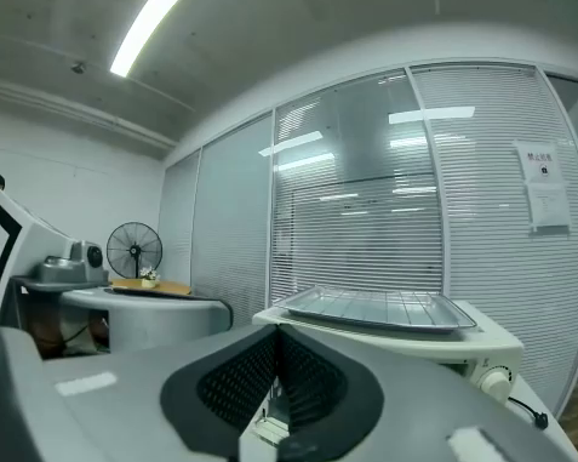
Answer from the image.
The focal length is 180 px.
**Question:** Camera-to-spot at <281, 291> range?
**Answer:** ~4ft

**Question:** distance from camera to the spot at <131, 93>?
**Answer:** ~5ft

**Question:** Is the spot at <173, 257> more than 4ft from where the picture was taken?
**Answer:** yes

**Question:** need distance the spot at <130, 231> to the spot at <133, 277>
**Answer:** ~2ft

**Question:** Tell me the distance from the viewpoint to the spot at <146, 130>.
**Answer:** ~6ft

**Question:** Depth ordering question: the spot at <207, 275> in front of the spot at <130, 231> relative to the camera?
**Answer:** yes

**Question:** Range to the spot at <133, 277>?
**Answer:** ~6ft

